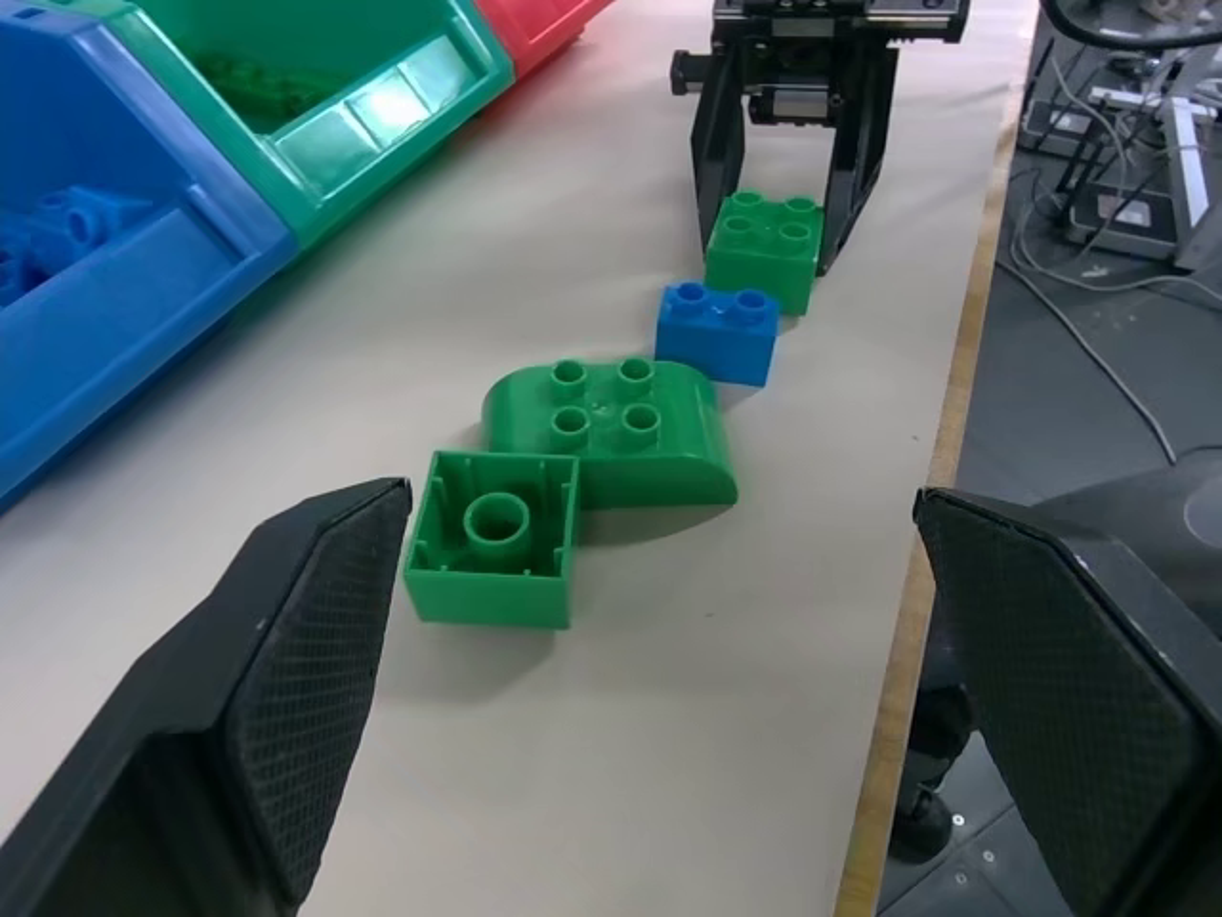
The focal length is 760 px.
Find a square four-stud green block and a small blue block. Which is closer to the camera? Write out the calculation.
Square four-stud green block: pixel (766, 239), depth ≈ 22.3 cm
Small blue block: pixel (715, 333), depth ≈ 20.1 cm
Depths: 20.1 < 22.3
Closer to the camera: small blue block
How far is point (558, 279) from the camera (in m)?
0.24
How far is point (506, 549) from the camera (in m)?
0.15
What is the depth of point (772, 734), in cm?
14.8
